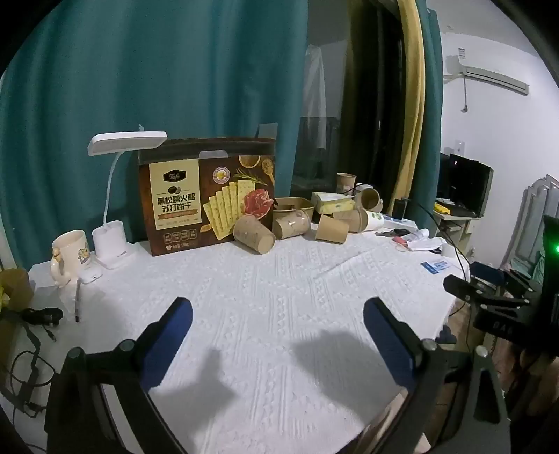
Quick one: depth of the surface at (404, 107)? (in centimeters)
Around 88cm

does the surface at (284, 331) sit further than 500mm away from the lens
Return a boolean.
False

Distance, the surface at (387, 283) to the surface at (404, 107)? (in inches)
Around 42in

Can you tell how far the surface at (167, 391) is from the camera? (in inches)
Around 7in

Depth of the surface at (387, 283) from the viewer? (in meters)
Around 0.42m

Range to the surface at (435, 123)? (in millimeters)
Around 819mm

